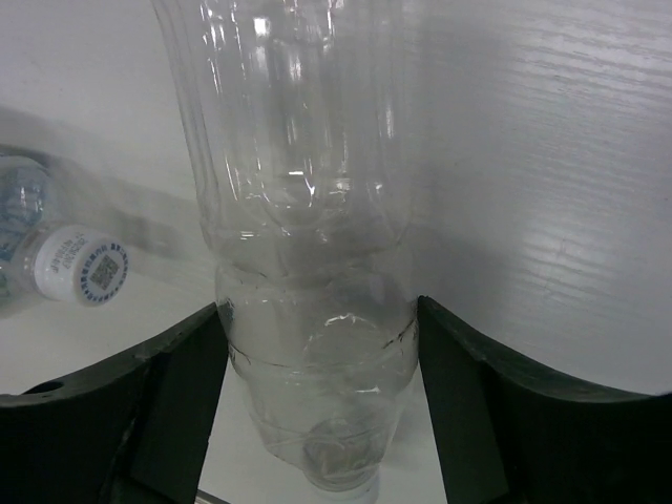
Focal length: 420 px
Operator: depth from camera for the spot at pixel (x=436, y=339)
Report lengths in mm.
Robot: Its depth is about 117 millimeters.
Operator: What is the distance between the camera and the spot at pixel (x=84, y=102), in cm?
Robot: It's roughly 17.4 centimeters from the lens.
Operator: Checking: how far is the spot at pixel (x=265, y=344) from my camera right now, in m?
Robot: Looks like 0.149 meters.
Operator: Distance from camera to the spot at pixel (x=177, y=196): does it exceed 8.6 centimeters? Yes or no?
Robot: Yes.
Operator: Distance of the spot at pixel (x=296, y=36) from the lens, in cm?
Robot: 13.4 centimeters or so.
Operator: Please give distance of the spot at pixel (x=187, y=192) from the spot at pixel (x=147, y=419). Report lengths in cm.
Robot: It's about 11.3 centimeters.
